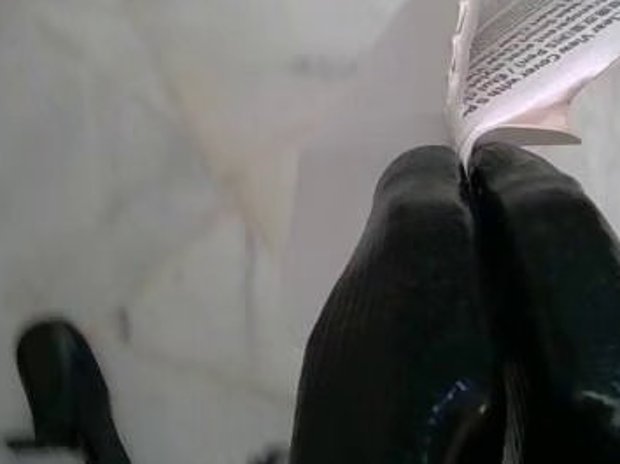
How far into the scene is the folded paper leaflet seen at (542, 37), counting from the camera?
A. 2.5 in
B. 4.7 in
B
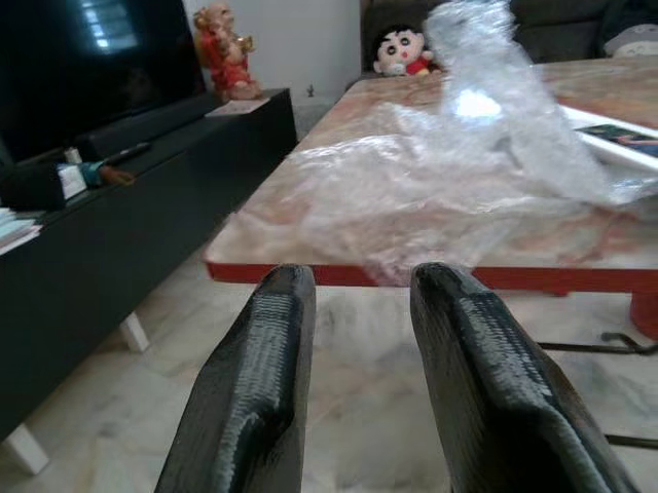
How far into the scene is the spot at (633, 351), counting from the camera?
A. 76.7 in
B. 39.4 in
B
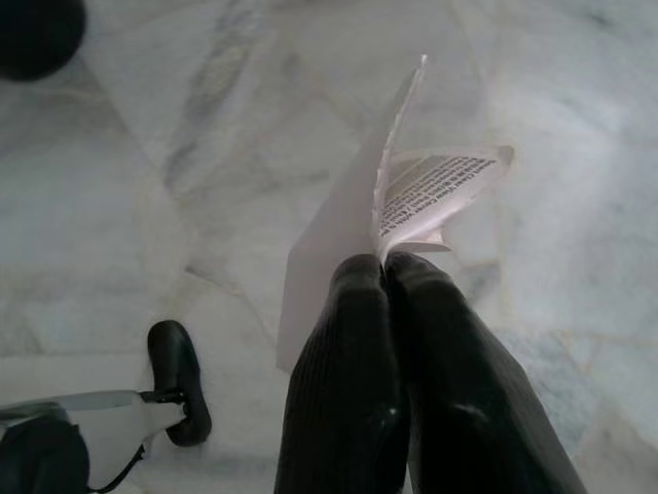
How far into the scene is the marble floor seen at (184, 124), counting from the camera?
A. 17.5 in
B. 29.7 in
B
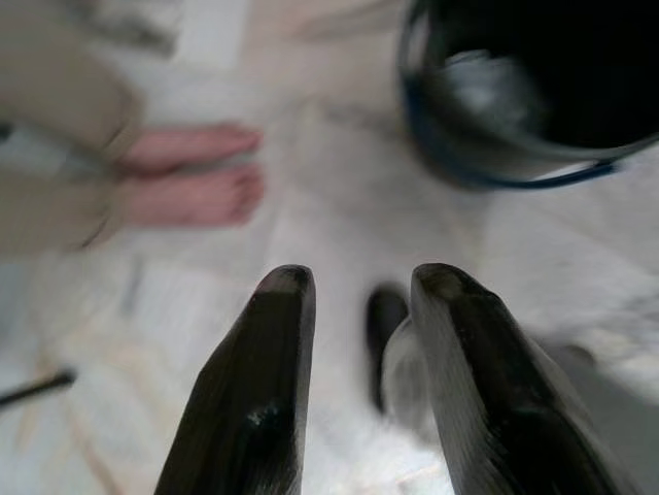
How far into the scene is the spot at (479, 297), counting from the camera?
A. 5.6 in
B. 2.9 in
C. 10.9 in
B
